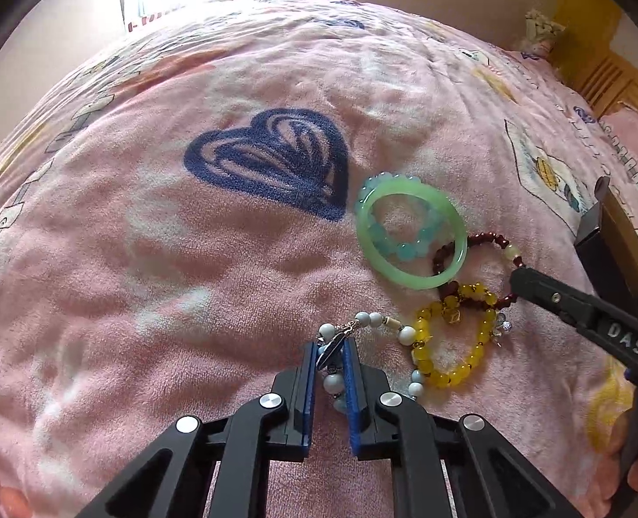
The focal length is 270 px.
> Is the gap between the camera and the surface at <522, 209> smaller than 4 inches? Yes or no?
no
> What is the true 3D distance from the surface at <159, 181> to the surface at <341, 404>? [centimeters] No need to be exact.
around 18 centimeters
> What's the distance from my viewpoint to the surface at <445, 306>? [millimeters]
around 146 millimeters
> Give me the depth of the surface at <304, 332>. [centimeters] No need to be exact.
around 13 centimeters
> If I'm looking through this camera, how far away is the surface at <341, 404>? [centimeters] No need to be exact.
around 11 centimeters
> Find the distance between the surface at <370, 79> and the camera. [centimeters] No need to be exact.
around 26 centimeters
